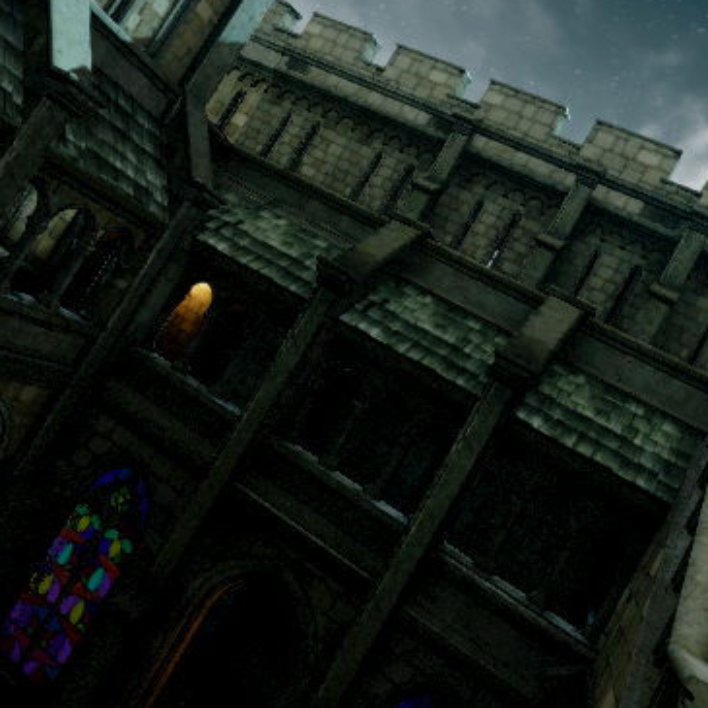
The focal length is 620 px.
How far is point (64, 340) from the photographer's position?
38.4 feet

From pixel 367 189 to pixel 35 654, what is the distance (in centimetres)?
1283

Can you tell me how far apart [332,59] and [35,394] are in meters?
11.9

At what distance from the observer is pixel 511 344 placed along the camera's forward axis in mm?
9853

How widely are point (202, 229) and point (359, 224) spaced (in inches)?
121

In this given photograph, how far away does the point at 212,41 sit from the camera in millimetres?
12451

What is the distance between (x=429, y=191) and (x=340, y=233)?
11.7ft

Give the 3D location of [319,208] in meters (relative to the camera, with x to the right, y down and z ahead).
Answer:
(-0.66, -3.10, 13.30)

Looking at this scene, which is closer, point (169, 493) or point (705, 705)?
point (705, 705)

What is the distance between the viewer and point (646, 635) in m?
6.29

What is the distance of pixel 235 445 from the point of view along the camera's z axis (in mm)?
10952

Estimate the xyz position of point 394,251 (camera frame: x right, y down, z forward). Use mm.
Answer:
(815, -1930, 11519)

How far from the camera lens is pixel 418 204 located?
1542cm

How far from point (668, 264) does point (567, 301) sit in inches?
167

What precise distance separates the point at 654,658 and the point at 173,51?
12.4 meters

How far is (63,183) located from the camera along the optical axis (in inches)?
405

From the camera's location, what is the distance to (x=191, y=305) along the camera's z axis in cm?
1749

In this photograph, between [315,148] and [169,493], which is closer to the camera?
[169,493]

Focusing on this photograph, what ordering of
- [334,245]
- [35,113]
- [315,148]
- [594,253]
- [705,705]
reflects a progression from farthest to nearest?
[315,148] → [594,253] → [334,245] → [35,113] → [705,705]

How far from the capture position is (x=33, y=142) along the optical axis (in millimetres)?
9257

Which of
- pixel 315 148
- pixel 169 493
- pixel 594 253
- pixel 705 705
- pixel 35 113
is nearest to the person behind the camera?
pixel 705 705

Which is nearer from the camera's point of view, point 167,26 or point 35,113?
point 35,113

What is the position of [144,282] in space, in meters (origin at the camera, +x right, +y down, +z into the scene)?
(-3.81, -1.36, 12.17)
